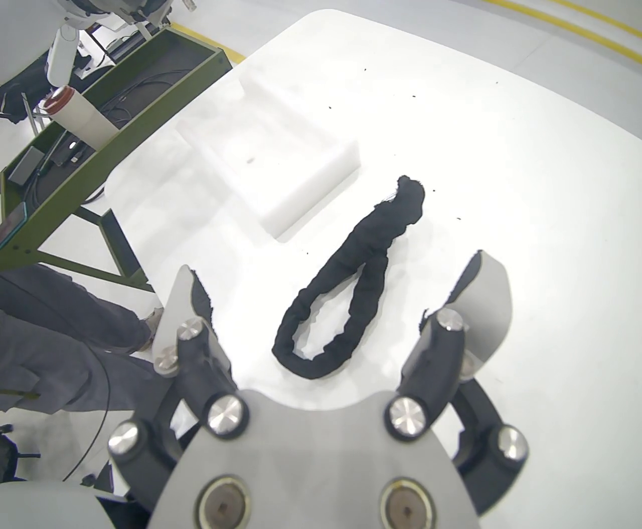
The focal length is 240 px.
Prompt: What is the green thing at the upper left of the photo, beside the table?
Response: It is a green cart or shelf unit holding cables and other items.

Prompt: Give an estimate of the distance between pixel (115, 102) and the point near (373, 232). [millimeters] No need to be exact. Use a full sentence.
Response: The actual distance between pixel (115, 102) and the point near (373, 232) is close to 878 mm.

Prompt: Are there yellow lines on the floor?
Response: Yes, there are yellow lines on the floor near the top of the photo.

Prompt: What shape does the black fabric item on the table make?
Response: A long, narrow loop

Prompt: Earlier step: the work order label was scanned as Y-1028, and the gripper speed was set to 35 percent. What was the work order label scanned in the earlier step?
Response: The work order label was Y-1028.

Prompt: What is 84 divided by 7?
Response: 84 divided by 7 is 12.

